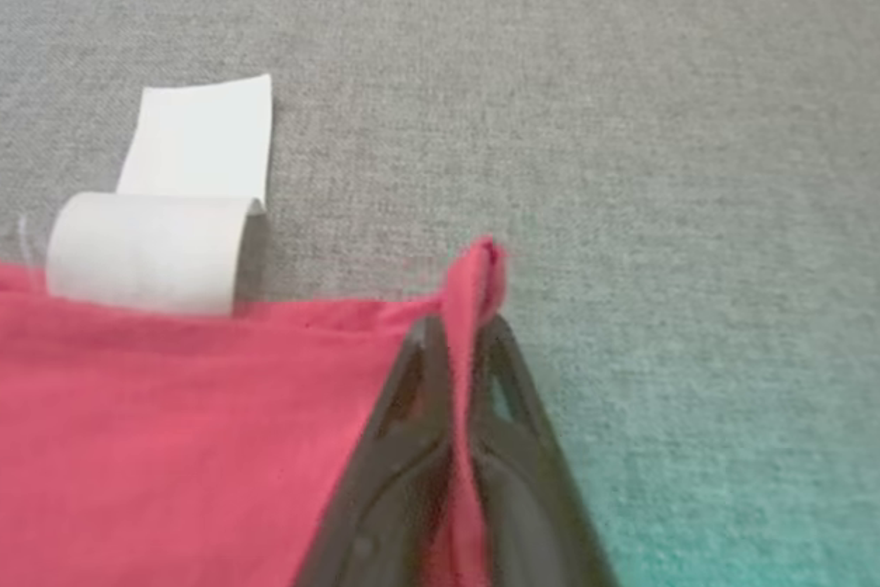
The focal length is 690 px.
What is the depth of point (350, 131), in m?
0.130
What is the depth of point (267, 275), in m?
0.109
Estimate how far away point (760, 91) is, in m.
0.143
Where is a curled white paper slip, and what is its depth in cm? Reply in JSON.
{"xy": [145, 249], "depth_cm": 10.4}
